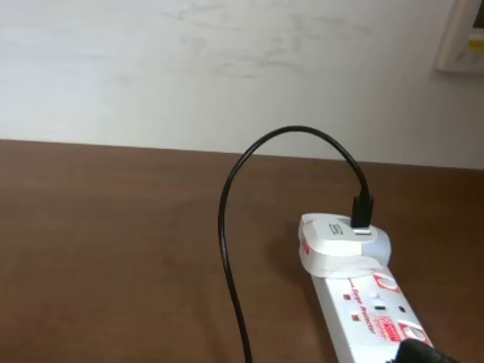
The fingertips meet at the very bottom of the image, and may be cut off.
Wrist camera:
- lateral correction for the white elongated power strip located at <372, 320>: Right
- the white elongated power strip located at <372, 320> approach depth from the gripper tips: 17.2 cm
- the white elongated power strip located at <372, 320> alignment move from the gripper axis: Right 12.9 cm / down 13.5 cm
